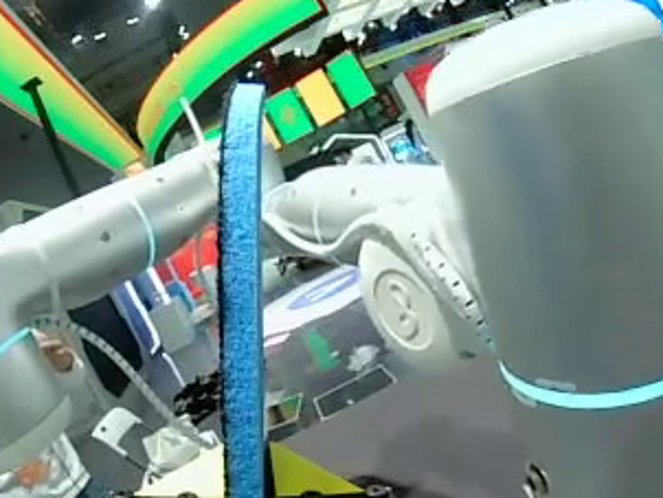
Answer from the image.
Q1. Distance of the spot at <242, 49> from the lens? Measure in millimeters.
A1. Looks like 7050 millimeters.

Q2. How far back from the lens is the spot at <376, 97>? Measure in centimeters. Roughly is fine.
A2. The depth is 823 centimeters.

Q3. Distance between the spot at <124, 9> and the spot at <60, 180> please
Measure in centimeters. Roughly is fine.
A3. Best guess: 301 centimeters.

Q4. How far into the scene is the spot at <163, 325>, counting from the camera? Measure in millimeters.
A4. Depth: 6910 millimeters.

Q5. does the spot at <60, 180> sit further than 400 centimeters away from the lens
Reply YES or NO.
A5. YES

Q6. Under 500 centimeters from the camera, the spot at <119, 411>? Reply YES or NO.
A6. YES

